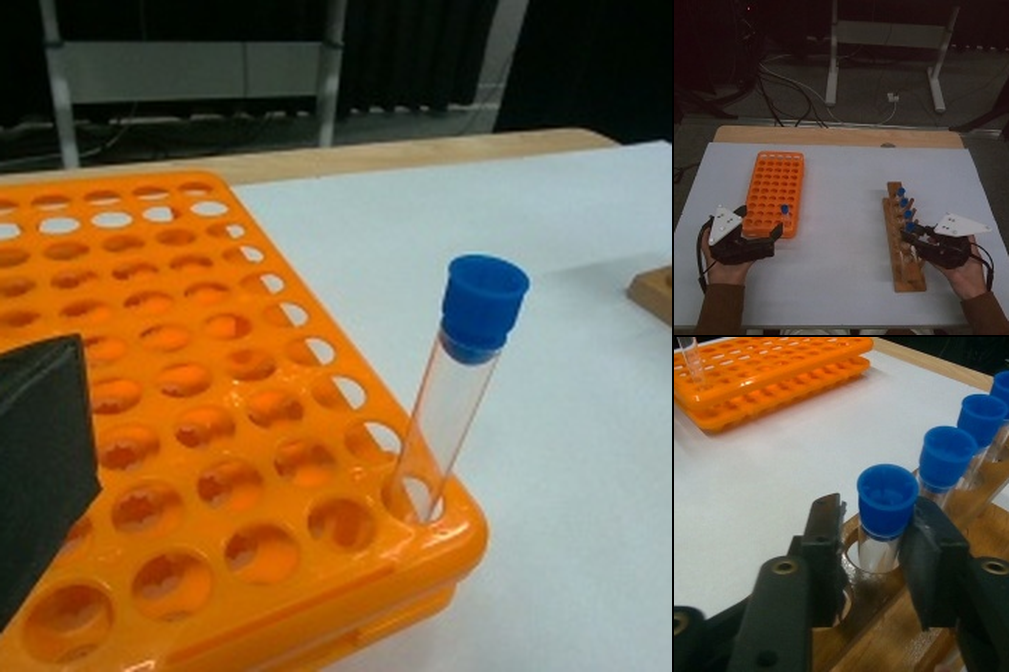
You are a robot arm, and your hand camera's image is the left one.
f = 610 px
Give me the depth of the spot at x=1, y=477. From the lens, the spot at x=1, y=477 is about 6.6 centimetres away.
i need the depth for the blue cap at x=482, y=303 Seen from the camera, the blue cap at x=482, y=303 lies at a depth of 12.0 centimetres.
How far into the scene is the spot at x=572, y=553, counting from the camera? The camera sees the spot at x=572, y=553 at a depth of 21.9 centimetres.
